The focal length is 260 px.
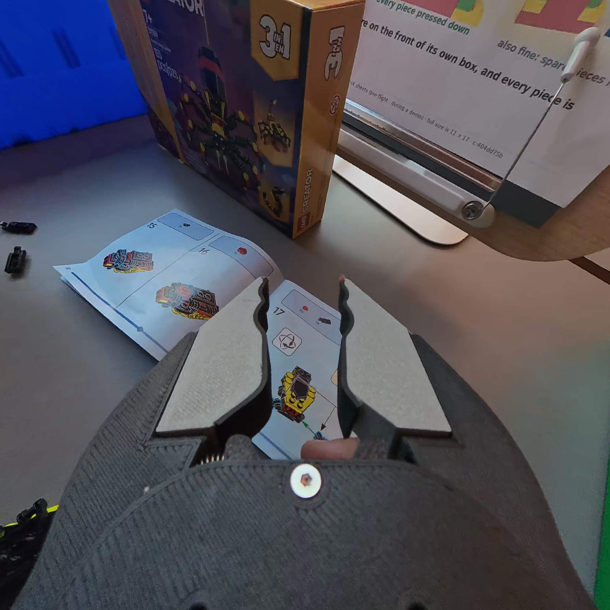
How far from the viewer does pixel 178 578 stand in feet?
0.127

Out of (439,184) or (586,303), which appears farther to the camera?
(586,303)

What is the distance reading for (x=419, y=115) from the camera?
17.8 cm

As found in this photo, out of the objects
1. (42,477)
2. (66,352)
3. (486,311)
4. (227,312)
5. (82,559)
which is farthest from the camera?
(486,311)

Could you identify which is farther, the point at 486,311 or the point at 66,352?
the point at 486,311

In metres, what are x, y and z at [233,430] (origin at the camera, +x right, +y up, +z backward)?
(-0.018, -0.032, -0.066)

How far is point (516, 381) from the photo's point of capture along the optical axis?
18.5 centimetres

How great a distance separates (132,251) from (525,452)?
30.1cm

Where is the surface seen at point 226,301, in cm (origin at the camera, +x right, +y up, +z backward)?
(-5.3, 0.3, -17.4)

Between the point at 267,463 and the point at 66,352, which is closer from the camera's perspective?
the point at 267,463

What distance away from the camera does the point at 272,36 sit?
12.9cm

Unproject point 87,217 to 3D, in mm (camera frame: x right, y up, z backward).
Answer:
(-185, 75, -218)

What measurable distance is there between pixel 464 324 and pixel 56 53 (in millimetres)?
422

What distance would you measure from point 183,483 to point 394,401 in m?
0.053

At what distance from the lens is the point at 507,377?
18.5cm

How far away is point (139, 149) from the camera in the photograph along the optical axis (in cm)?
27.3

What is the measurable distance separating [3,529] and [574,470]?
29.5cm

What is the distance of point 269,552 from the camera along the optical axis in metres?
0.041

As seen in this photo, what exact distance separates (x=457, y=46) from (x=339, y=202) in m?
0.134

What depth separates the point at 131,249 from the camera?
19.5 centimetres

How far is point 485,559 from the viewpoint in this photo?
4.1 centimetres

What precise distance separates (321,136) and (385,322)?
140 millimetres

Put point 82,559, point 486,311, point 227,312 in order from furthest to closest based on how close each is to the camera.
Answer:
point 486,311, point 227,312, point 82,559
